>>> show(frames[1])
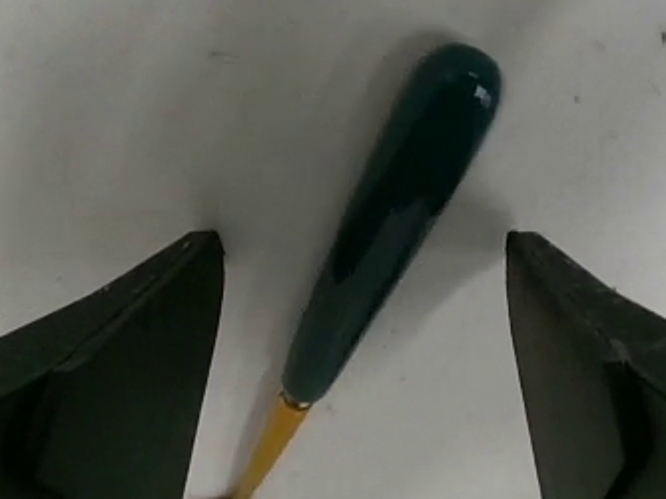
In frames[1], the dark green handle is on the right.
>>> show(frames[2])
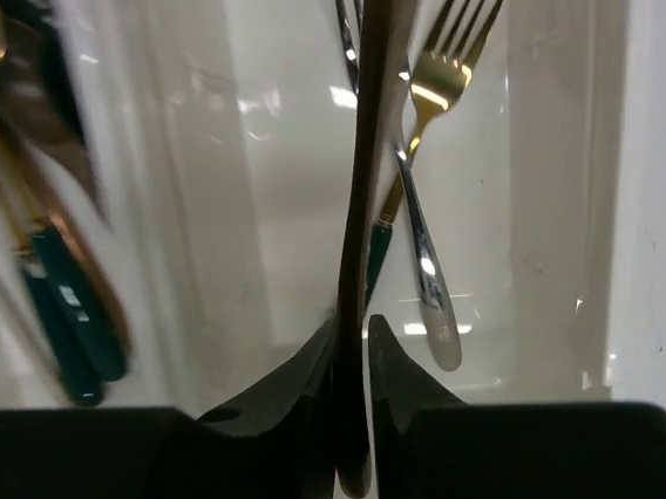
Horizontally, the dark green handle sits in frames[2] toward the left.
